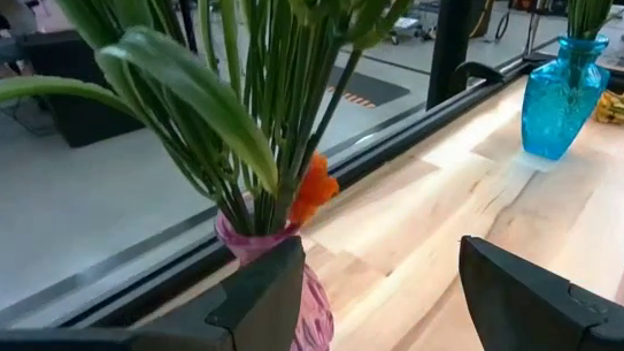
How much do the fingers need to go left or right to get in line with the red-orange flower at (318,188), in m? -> left: 0.022
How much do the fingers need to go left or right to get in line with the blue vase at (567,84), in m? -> right: 0.211
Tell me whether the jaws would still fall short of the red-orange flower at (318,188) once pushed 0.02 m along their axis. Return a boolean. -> true
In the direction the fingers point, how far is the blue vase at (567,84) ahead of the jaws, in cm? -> 29.4
